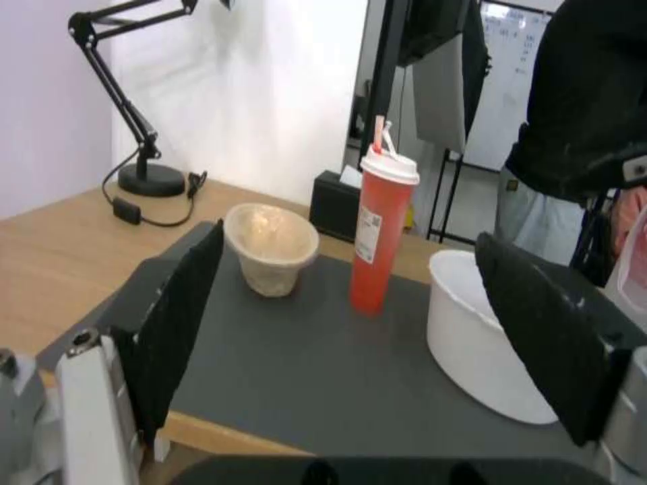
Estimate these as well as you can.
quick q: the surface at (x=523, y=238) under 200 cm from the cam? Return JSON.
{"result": true}

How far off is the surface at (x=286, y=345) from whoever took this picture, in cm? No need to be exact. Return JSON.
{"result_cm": 42}

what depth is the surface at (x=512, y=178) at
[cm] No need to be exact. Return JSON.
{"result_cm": 128}

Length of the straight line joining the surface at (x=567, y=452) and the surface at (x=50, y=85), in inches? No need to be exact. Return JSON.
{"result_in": 49}

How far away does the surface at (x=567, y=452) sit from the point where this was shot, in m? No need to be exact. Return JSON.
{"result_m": 0.37}

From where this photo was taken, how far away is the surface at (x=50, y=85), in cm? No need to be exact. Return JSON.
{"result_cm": 87}

